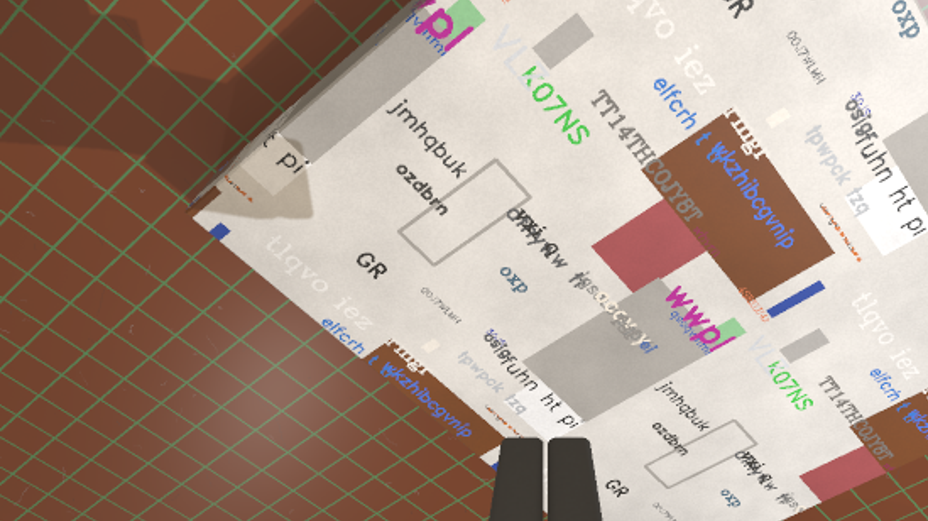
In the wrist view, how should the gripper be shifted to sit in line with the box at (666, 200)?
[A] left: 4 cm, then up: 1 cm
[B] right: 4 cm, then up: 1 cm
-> [B] right: 4 cm, then up: 1 cm
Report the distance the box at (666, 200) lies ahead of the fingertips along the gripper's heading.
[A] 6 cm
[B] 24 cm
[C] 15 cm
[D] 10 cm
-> [D] 10 cm
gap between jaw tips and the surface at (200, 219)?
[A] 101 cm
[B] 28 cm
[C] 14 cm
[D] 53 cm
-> [C] 14 cm
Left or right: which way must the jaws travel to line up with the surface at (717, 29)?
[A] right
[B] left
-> [A] right
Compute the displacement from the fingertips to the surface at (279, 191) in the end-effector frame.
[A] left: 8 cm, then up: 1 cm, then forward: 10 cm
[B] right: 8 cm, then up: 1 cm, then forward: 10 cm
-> [A] left: 8 cm, then up: 1 cm, then forward: 10 cm
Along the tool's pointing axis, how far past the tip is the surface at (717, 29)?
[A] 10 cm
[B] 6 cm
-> [A] 10 cm
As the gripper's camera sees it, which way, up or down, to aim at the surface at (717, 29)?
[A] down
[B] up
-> [B] up
